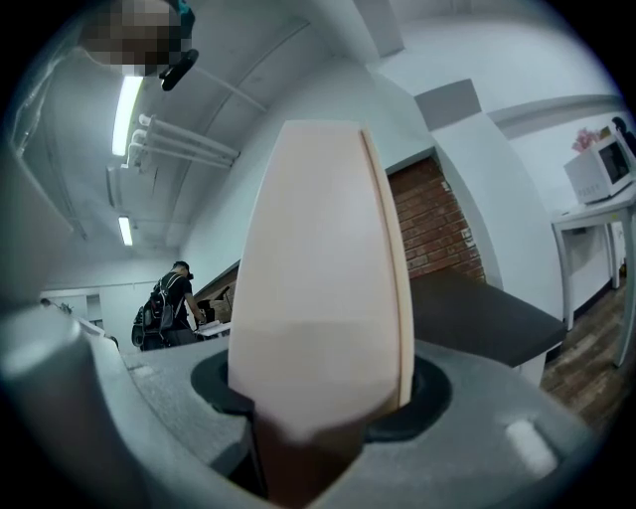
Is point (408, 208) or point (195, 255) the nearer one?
point (408, 208)
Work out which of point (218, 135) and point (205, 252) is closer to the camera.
point (218, 135)
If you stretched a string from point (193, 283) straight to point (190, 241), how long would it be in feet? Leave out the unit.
3.3
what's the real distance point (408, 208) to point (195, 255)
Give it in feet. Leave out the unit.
12.0
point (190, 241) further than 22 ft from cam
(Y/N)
N
